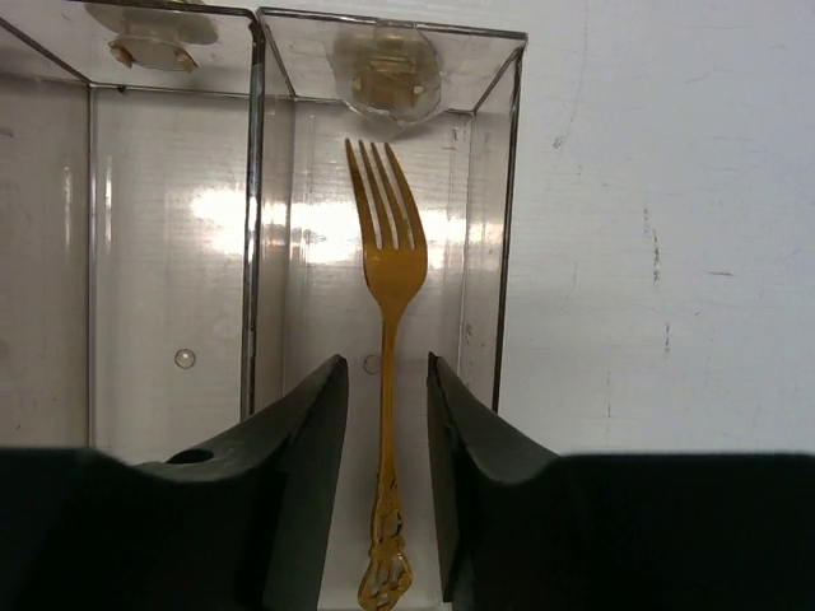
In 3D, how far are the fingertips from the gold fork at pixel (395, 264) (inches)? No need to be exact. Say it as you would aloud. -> Two inches.
